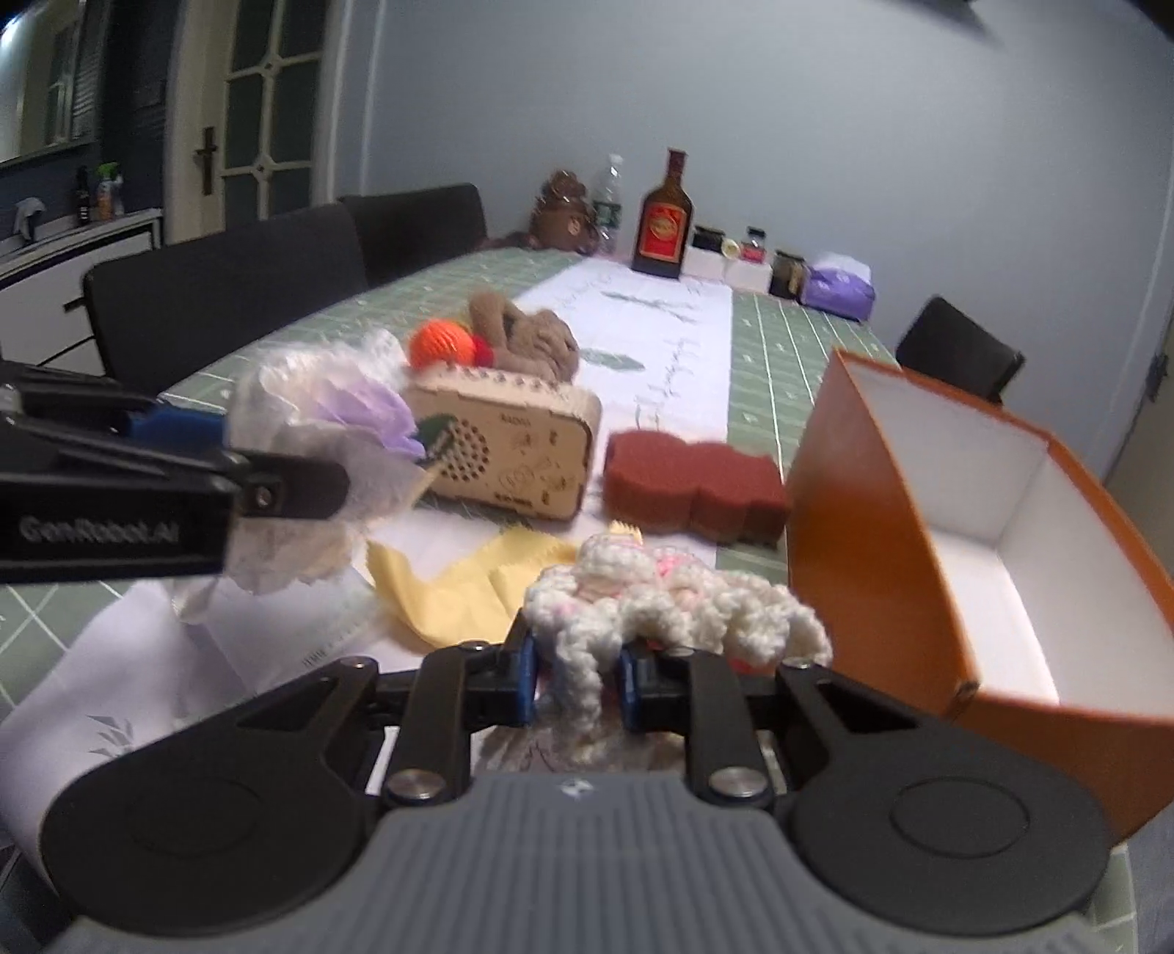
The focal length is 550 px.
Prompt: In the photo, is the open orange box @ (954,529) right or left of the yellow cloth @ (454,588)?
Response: right

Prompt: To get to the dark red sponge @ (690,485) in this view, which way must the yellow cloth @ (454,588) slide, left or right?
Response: right

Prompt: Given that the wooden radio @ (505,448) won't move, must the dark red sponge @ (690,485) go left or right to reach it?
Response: left

